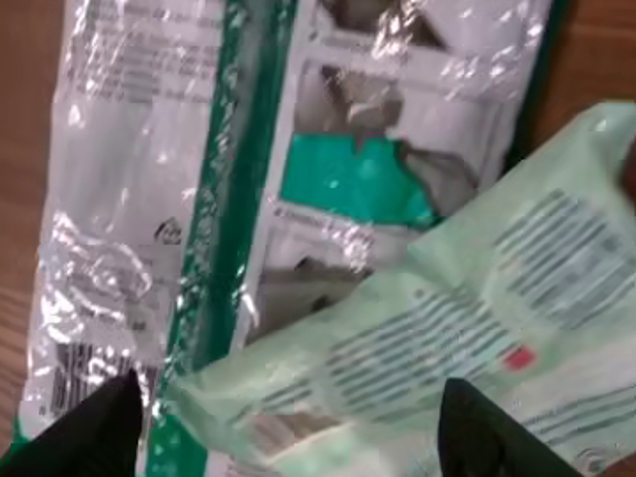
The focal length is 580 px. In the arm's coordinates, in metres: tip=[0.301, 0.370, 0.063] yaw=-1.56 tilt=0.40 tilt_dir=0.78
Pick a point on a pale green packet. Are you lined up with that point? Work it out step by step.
Pale green packet: pixel (491, 325)
Spot straight below the gripper: (337, 322)
Offset right in the image ≈ 0.034 m
Offset up in the image ≈ 0.003 m
Image right, in the arm's axes = (cos(yaw), sin(yaw)) = (cos(-1.56), sin(-1.56)) = (0.011, -1.000)
Image up, in the arm's axes = (-sin(yaw), cos(yaw)) = (1.000, 0.011)
Move = offset right · image right + offset up · image up = 0.034 · (0.011, -1.000) + 0.003 · (1.000, 0.011) = (0.003, -0.034) m
New position = tip + move = (0.301, 0.370) + (0.003, -0.034) = (0.304, 0.336) m
Length of the move = √(0.003² + (-0.034)²) = 0.034 m
Lined up (within 0.02 m)? 0.034 ≥ 0.02, so no
